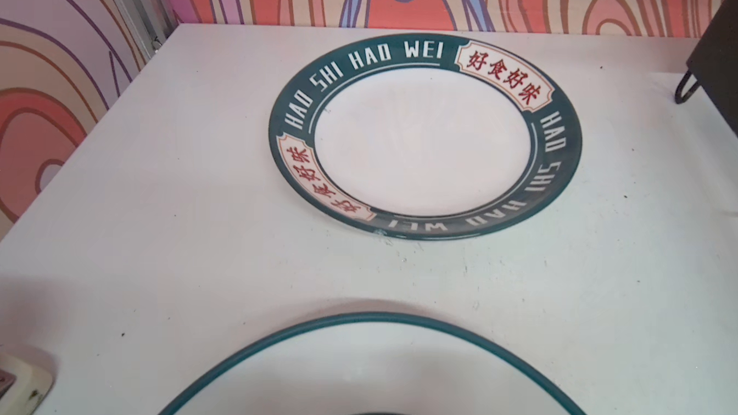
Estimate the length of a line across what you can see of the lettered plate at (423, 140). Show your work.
Actual span ≈ 19.4 cm
Edges: (269, 133), (581, 140)
Span in pixels = √((581 - 269)² + (140 - 133)²) = 312 px
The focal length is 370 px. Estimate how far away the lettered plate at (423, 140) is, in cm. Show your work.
Distance from the camera = focal length · actual span / span in pixels = 370 · 19.4 / 312 = 23.0 cm
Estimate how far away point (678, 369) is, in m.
0.169
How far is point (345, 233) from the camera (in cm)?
21.6
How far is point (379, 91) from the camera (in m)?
0.284
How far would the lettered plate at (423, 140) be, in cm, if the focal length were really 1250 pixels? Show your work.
Distance from the camera = focal length · actual span / span in pixels = 1250 · 19.4 / 312 = 77.7 cm
